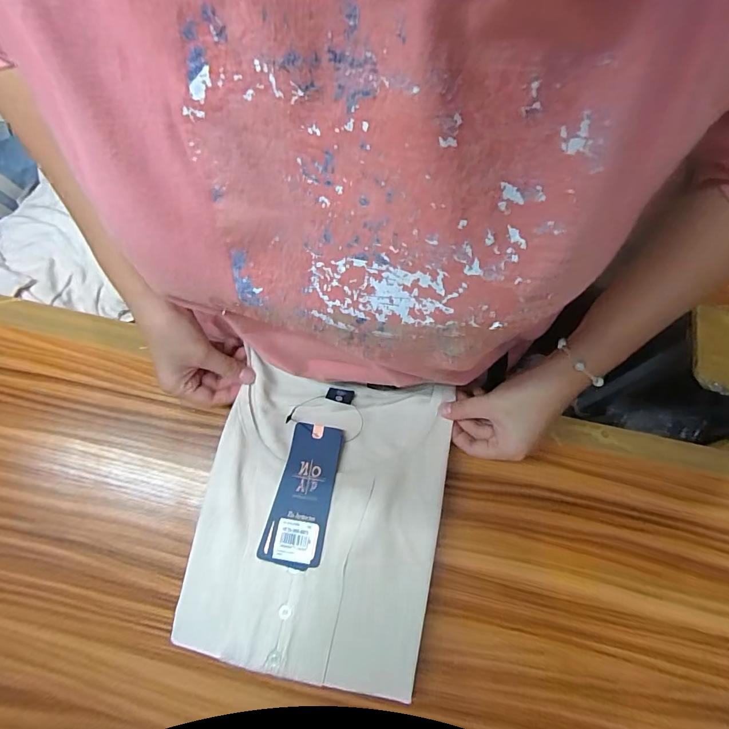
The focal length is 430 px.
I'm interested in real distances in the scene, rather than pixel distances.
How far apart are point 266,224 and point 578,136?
0.403 feet

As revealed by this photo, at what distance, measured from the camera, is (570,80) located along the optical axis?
0.428 feet

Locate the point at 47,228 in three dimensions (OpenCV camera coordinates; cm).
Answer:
(-53.0, -22.8, 71.7)

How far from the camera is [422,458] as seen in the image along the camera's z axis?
39.9 cm

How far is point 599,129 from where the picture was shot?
0.134 m

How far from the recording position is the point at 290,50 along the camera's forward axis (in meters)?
0.140

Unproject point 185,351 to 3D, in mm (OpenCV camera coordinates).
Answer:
(-156, -11, 374)

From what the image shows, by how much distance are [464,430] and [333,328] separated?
0.234 meters

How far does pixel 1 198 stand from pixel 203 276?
3.007ft

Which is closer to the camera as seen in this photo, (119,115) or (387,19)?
(387,19)

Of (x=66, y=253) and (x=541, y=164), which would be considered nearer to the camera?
(x=541, y=164)

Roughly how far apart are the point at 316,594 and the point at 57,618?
242 millimetres

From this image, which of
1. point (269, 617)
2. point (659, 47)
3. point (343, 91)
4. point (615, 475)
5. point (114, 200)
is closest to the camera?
point (659, 47)

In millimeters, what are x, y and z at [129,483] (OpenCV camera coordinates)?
(-232, 117, 422)

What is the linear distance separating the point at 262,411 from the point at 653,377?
0.586 meters

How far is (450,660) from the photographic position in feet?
1.234

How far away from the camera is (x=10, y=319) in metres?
0.483

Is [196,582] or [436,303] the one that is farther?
[196,582]

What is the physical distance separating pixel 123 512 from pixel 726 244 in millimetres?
544

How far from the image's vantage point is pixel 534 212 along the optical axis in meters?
0.157

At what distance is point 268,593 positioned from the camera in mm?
357

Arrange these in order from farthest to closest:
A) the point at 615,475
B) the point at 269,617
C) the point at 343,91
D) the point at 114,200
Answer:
the point at 615,475
the point at 269,617
the point at 114,200
the point at 343,91

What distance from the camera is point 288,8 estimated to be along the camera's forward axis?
132 mm
